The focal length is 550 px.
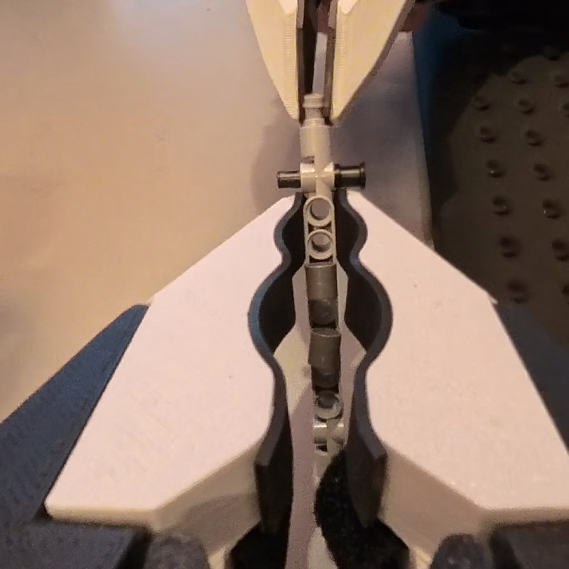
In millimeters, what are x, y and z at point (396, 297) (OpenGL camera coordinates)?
(20, -2, -95)

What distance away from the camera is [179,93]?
0.296m

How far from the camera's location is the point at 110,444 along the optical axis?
74 millimetres

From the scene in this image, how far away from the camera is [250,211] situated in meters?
0.262

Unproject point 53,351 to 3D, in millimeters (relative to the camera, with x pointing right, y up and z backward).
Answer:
(-91, -25, -231)

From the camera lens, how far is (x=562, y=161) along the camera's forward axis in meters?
0.252

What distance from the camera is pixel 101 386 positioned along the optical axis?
82mm

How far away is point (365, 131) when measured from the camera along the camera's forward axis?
0.937 ft

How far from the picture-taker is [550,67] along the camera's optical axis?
0.281 m

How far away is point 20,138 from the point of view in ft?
0.922

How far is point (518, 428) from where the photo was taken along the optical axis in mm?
72
